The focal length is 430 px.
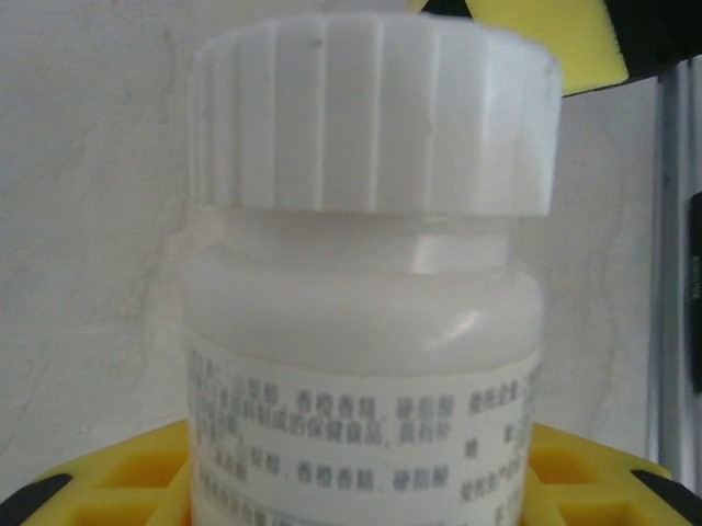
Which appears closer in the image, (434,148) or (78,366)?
(434,148)

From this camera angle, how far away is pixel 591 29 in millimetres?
102

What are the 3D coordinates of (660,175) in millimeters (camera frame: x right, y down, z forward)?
(314, -88, 424)

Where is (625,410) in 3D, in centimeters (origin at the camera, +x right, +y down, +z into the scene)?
(20.7, 10.8, 31.4)

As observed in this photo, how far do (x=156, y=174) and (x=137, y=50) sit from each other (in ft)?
0.381

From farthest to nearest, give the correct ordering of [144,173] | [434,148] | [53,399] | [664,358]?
1. [664,358]
2. [144,173]
3. [53,399]
4. [434,148]

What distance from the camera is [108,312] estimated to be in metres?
0.261

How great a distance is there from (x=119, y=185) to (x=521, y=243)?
1.003 ft

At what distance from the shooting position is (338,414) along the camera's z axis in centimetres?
4.9

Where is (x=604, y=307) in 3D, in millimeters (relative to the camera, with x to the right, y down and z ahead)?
(210, 35, 344)

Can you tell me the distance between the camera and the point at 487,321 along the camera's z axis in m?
0.051

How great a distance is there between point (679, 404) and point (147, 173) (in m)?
0.430

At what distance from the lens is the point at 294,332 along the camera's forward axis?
0.049 metres

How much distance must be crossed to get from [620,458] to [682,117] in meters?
0.543

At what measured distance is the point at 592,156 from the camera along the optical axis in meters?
0.408

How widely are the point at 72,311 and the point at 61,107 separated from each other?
0.154 m

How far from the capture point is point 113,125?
30.9 cm

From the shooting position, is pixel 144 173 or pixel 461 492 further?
pixel 144 173

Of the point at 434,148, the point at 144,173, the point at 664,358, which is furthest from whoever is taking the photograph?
the point at 664,358

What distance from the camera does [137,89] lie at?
1.065ft

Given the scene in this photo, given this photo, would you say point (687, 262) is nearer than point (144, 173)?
No

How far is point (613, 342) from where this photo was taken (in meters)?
0.333

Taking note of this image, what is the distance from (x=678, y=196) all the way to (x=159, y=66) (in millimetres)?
484
